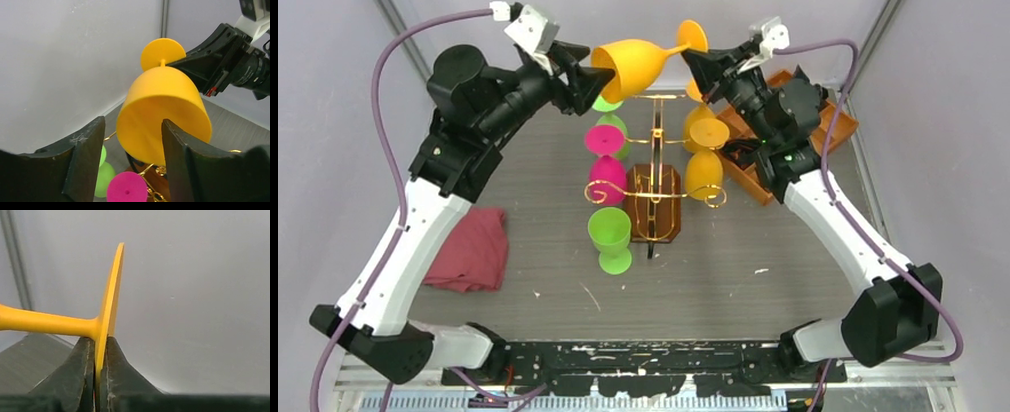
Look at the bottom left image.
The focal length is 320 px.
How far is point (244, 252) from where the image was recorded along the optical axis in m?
0.485

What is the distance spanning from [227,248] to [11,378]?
57.8cm

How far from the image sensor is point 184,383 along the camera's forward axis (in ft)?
2.250

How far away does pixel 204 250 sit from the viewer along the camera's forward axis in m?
0.522

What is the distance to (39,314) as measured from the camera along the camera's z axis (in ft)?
0.448

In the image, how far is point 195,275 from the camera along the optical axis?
55.4 cm

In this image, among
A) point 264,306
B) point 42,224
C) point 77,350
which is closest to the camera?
point 77,350

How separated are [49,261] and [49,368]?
0.271m

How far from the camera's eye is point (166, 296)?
61.2 cm

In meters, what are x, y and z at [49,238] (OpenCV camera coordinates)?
(-0.208, -0.176, 0.754)

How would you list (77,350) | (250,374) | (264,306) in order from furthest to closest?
(250,374) → (264,306) → (77,350)

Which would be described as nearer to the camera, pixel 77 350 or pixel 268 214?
pixel 77 350

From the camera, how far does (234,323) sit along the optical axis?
21.59 inches

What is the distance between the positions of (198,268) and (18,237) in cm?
52.8

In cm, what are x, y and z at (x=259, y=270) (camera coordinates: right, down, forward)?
(17.9, -6.0, 48.3)

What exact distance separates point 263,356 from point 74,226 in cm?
44.9

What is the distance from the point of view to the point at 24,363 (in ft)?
2.648

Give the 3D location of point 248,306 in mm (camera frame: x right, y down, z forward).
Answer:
(176, -8, 519)

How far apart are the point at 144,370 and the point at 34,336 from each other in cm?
35.5

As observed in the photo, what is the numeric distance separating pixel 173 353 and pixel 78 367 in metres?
0.579

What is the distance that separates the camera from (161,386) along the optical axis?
0.737 m

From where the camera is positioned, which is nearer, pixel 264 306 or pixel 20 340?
pixel 264 306

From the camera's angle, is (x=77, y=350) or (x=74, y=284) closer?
(x=77, y=350)
